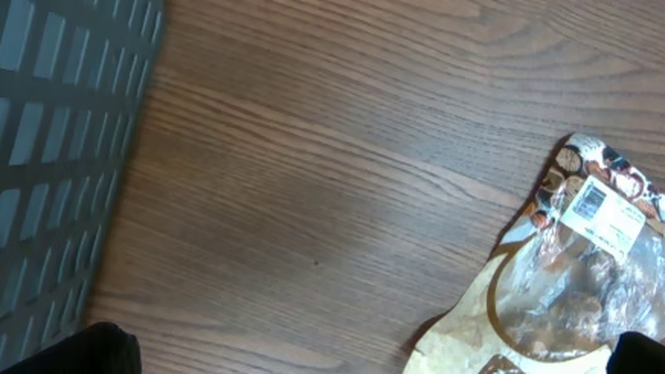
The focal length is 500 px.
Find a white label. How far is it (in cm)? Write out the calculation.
Pixel: (603, 217)
Endpoints: (575, 198), (634, 238)
Size in the image = sqrt((634 - 575)**2 + (238 - 198)**2) = 71 px
Real size ~ 4.8 cm
Depth = focal length * real size / size in the image = 500 * 4.8 / 71 = 33.8 cm
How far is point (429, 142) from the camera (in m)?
0.369
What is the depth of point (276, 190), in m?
0.366
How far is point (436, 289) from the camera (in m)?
0.375
